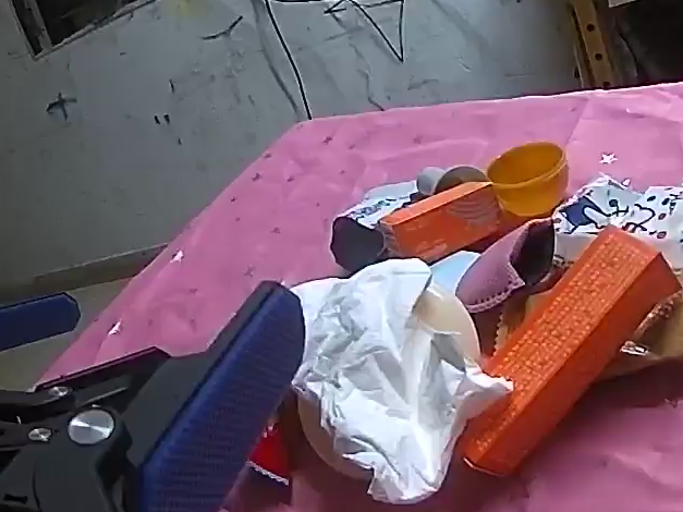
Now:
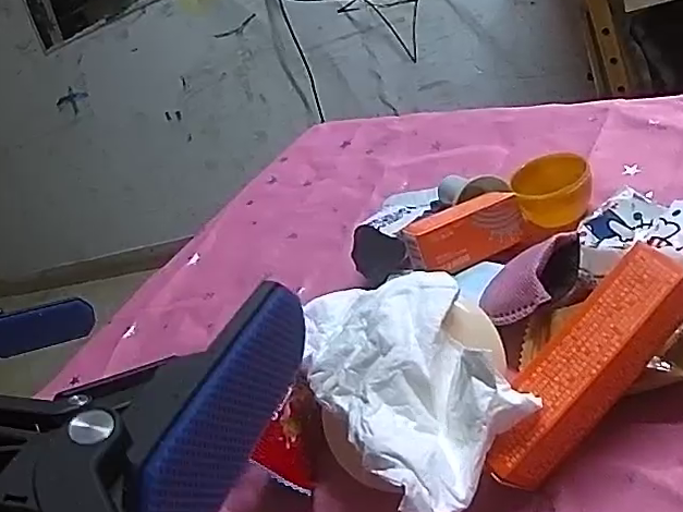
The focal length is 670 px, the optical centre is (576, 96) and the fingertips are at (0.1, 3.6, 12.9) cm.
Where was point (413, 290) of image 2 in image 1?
[386, 276]
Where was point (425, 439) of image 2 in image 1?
[396, 423]
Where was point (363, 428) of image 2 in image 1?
[334, 413]
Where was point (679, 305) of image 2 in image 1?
[651, 288]
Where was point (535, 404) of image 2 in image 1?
[506, 388]
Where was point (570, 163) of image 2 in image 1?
[546, 152]
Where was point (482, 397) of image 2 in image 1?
[451, 380]
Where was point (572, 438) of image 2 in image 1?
[546, 423]
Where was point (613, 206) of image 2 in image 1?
[589, 193]
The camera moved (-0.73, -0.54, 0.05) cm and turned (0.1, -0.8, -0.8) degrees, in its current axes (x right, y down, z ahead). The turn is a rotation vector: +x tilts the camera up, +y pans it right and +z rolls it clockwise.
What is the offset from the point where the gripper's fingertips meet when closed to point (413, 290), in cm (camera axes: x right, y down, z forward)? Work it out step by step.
Same point in image 1: (386, 276)
Lens distortion: too large to triangulate
Estimated depth ≈ 22.1 cm
Right of the camera ≈ -5.7 cm
Down from the camera ≈ 6.7 cm
From the fingertips = (right, down, depth) - fingertips = (-5.7, 6.7, 22.1) - (0.1, 3.6, 12.9) = (-5.8, 3.1, 9.2) cm
Would the fingertips close on that exact spot? no
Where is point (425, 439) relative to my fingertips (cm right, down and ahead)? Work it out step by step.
Same point in image 1: (396, 423)
Lens distortion: too large to triangulate
Estimated depth ≈ 17.3 cm
Right of the camera ≈ -4.4 cm
Down from the camera ≈ 10.0 cm
From the fingertips = (right, down, depth) - fingertips = (-4.4, 10.0, 17.3) - (0.1, 3.6, 12.9) = (-4.5, 6.4, 4.4) cm
Would the fingertips close on that exact spot? no
